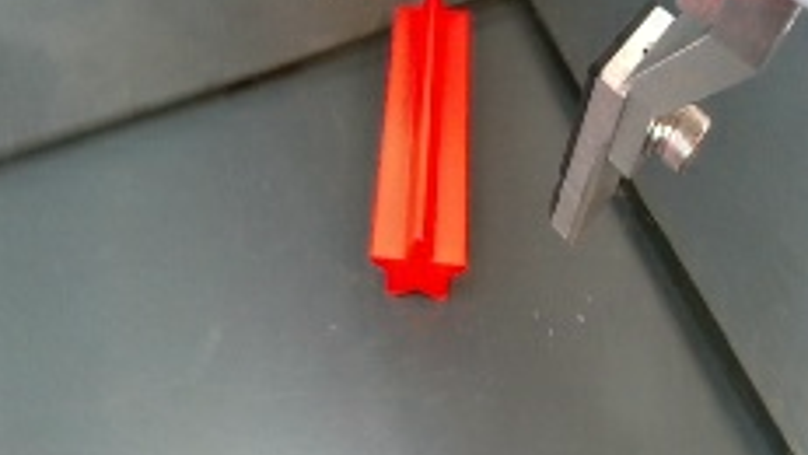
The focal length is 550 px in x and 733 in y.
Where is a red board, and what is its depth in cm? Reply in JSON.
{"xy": [417, 239], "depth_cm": 18.9}
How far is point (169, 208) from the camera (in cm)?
22.9
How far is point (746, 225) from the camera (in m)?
0.197
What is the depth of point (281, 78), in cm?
26.2
